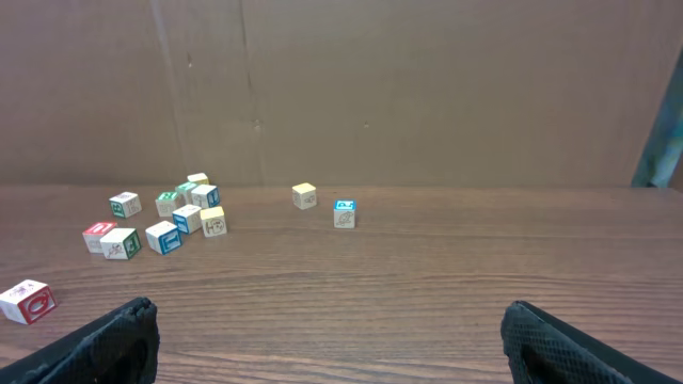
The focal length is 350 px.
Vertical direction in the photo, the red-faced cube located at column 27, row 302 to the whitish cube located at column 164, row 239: up.
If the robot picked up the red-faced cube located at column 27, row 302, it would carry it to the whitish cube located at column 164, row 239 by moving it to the right in the frame.
